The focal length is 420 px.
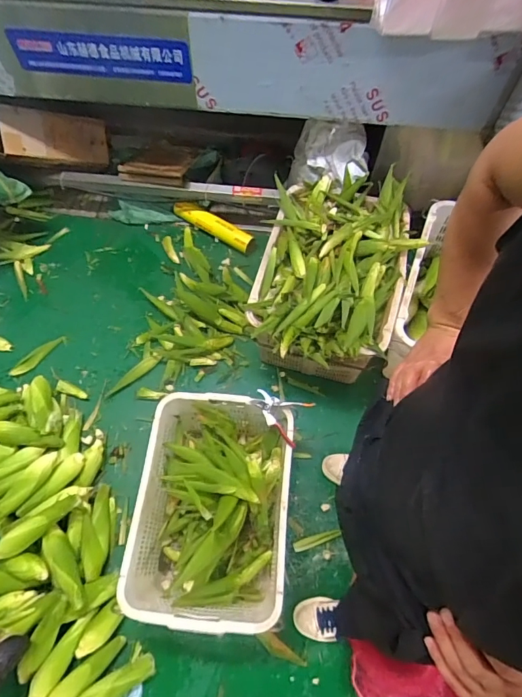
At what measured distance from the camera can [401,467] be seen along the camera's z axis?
0.462m

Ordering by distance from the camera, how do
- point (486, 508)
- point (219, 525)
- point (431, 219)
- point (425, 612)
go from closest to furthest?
point (486, 508) → point (425, 612) → point (219, 525) → point (431, 219)

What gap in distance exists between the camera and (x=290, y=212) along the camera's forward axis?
5.194 ft

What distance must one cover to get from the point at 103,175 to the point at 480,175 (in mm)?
1806

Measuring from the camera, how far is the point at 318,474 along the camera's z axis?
147.7 cm

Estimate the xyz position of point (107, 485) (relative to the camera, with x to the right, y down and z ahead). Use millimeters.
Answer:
(-538, 479, 1458)

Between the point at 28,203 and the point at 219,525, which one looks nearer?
the point at 219,525

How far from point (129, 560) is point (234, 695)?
51.3 cm

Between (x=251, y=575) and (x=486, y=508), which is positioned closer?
(x=486, y=508)

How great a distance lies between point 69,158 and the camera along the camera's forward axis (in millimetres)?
1881

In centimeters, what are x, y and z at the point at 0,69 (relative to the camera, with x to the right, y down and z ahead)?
(-93.3, -99.6, 149.3)

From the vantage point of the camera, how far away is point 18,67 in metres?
1.478

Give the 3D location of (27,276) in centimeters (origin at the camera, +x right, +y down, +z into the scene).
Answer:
(-105.7, -32.5, 188.9)

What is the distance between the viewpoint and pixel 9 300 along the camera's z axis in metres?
1.819

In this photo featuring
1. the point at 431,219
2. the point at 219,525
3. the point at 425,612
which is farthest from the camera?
the point at 431,219

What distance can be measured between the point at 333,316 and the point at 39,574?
119.3 centimetres

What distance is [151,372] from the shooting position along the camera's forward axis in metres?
1.737

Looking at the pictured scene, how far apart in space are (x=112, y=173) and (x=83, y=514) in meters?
1.436

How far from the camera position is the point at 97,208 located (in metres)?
2.074

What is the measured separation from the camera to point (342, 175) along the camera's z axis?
1.615 m

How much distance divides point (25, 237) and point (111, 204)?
1.407 feet

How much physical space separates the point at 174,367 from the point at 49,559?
0.740m

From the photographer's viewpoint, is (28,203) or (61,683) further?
(28,203)
